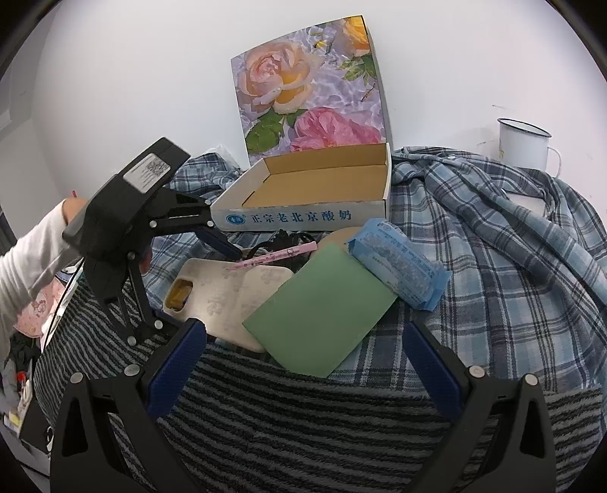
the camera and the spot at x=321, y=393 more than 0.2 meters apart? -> No.
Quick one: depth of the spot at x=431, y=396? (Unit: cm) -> 7.0 centimeters.
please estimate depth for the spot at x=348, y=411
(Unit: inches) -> 4.3 inches.
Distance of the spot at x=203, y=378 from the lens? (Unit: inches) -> 5.8 inches.
